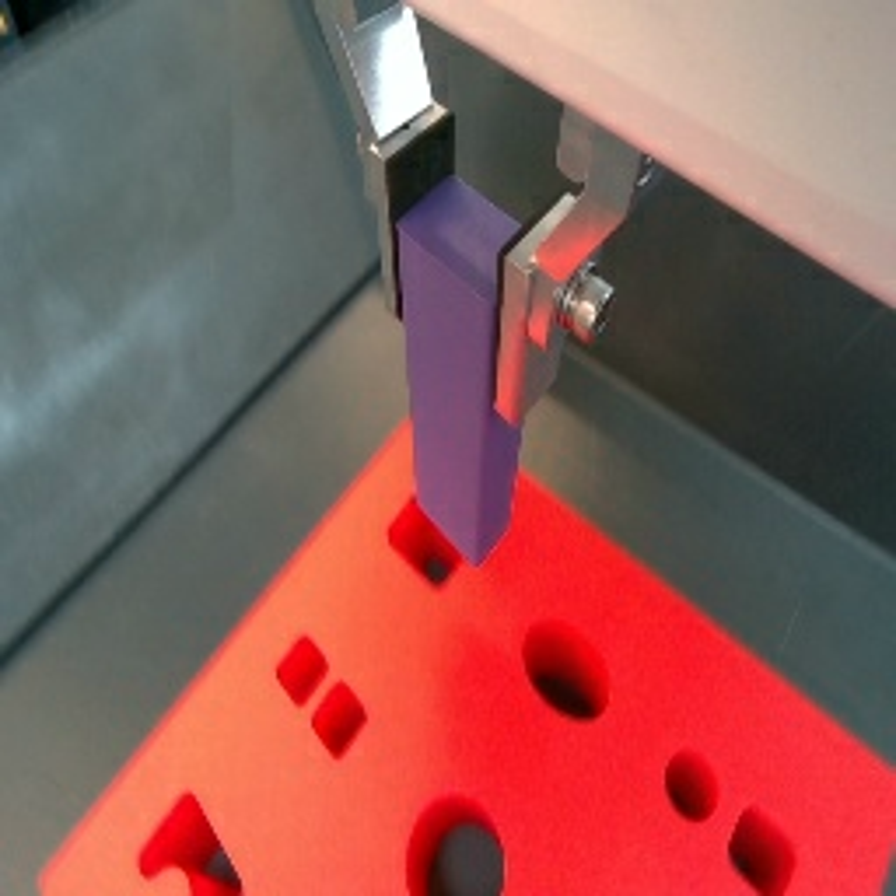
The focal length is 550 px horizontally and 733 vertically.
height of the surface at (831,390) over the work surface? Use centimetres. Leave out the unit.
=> 4.9
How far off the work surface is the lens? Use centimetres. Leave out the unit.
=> 26.9
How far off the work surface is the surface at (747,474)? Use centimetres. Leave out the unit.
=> 0.0
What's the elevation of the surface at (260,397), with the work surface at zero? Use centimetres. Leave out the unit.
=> 0.0
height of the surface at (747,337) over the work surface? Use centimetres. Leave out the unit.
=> 5.1
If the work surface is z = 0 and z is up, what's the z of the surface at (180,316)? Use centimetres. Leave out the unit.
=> 4.3
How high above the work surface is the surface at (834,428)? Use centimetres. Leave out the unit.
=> 3.6
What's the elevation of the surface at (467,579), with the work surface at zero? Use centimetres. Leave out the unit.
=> 4.9
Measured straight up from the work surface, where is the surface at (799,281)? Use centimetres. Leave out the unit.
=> 8.0
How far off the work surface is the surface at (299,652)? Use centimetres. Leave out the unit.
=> 4.4
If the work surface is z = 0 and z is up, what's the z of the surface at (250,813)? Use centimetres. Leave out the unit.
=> 4.9
